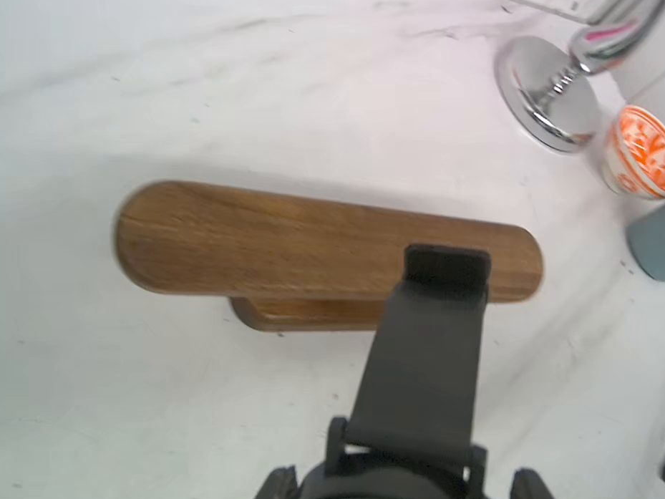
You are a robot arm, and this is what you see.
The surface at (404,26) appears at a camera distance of 489 millimetres.
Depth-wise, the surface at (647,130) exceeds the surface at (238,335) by 227 millimetres.
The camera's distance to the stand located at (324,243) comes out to 252 millimetres.
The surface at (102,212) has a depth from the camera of 301 millimetres.
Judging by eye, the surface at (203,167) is 336 millimetres from the camera.
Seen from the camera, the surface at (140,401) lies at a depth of 273 millimetres.
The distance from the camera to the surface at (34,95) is 312 millimetres.
